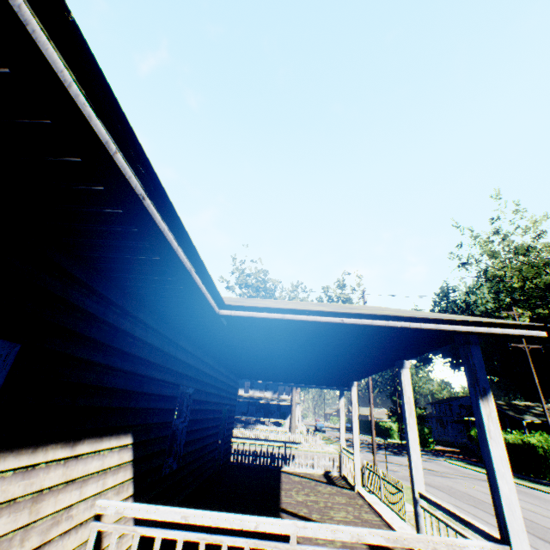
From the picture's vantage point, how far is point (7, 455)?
2.22 meters

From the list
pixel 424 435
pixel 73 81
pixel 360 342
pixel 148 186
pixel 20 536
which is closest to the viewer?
pixel 73 81

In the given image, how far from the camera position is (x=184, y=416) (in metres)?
6.44

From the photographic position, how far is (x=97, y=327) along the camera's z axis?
3.19 m

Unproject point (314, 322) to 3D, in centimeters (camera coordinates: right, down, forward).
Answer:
(55, 66, 379)

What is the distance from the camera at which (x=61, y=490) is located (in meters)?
2.80

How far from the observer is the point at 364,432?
68.2 meters

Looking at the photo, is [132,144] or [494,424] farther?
[494,424]

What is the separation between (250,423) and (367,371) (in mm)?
42282

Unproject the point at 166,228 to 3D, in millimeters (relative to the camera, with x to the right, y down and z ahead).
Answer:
(-829, -357, 2098)

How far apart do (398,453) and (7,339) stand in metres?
37.9

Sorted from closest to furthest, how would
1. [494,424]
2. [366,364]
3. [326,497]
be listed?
[494,424] → [366,364] → [326,497]

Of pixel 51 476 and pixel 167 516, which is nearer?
pixel 51 476

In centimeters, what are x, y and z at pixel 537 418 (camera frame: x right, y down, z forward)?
(2965, 1626, 3106)

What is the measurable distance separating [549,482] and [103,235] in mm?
31685

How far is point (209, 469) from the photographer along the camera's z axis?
8.66 metres

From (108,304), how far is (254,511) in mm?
6513

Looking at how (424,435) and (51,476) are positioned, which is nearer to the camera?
(51,476)

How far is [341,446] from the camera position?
1198 centimetres

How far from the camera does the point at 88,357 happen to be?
3064mm

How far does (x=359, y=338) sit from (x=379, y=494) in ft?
37.3

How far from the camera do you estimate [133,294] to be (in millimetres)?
3717

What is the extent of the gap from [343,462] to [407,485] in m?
6.59
